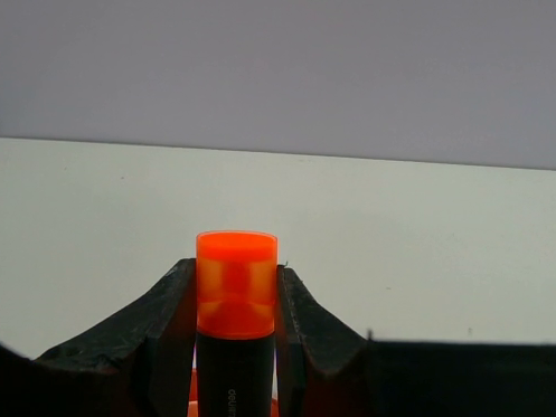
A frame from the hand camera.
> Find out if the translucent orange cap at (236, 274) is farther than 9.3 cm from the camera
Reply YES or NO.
YES.
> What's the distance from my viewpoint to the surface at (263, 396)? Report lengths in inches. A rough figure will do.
5 in.
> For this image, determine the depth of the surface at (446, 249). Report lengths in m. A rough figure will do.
0.30 m.
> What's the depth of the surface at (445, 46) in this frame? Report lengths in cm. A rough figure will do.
26 cm.
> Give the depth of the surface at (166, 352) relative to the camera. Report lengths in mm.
81 mm.
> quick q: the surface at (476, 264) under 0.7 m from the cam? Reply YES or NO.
YES.
